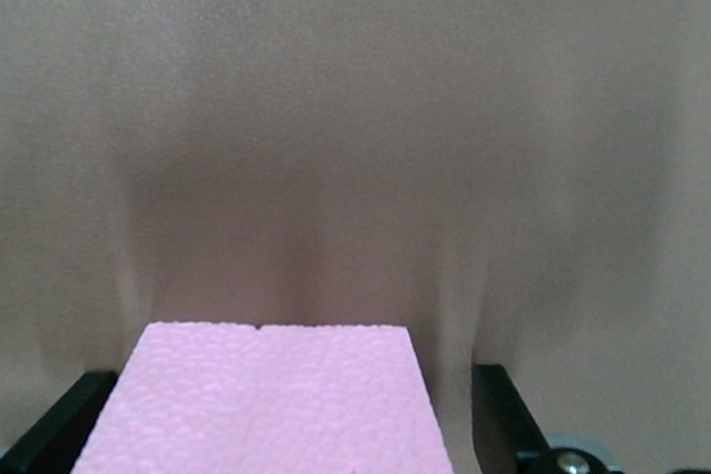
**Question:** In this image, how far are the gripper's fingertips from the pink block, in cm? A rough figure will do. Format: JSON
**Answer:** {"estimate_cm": 6}

